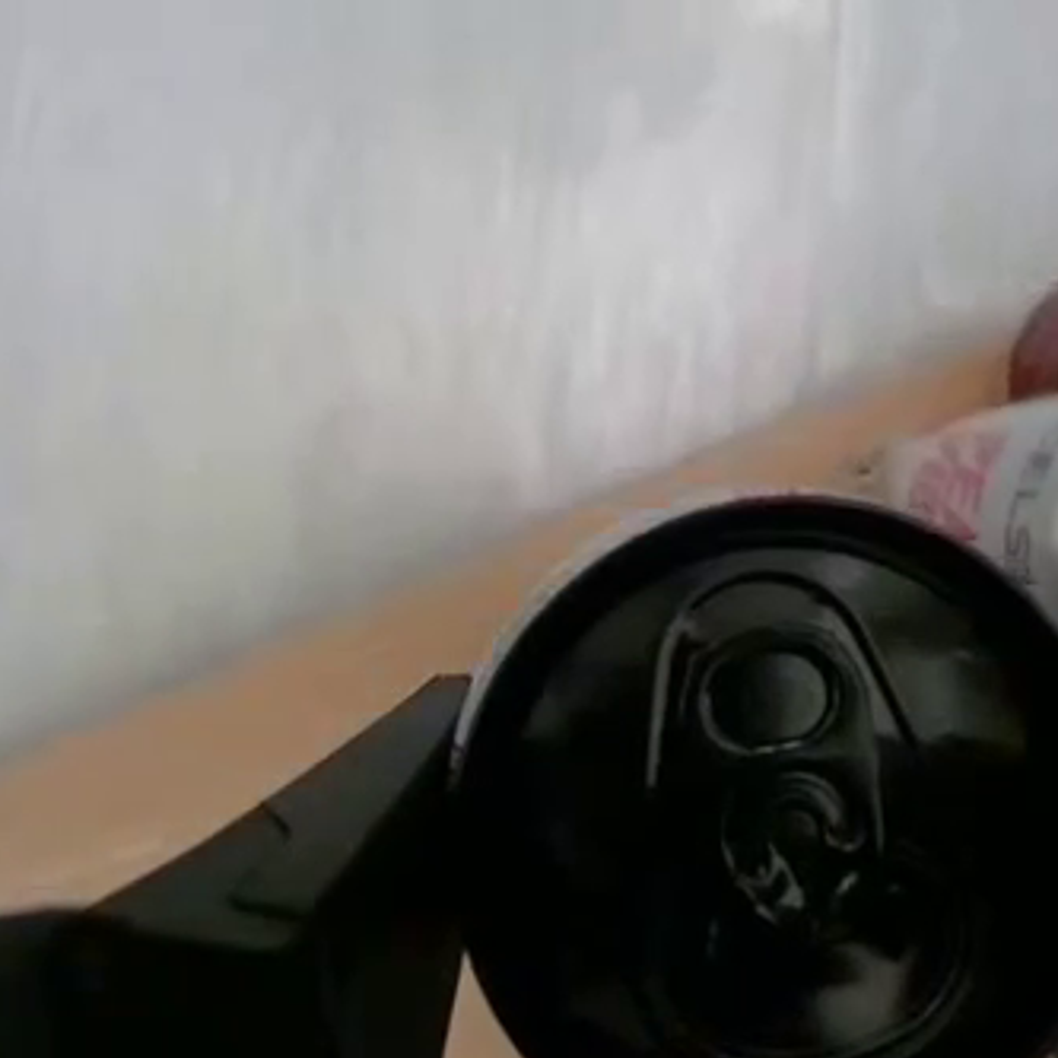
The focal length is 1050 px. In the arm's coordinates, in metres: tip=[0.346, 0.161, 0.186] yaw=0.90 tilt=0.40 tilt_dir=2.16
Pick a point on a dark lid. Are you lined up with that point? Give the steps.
Dark lid: pixel (786, 764)
Where the gripper would land: (762, 749)
Error right in the picture ≈ -0.003 m
Error up in the picture ≈ 0.002 m
Picture right, in the arm's axes = (cos(yaw), sin(yaw)) = (cos(0.90), sin(0.90)) = (0.622, 0.783)
Picture up, in the arm's axes = (-sin(yaw), cos(yaw)) = (-0.783, 0.622)
Move = error right * picture right + error up * picture up = -0.003 * (0.622, 0.783) + 0.002 * (-0.783, 0.622) = (-0.003, -0.001) m
Target = tip + move = (0.346, 0.161) + (-0.003, -0.001) = (0.343, 0.160) m
Length of the move = sqrt((-0.003)^2 + (-0.001)^2) = 0.003 m
Lined up (within 0.02 m)? 0.003 < 0.02, so yes
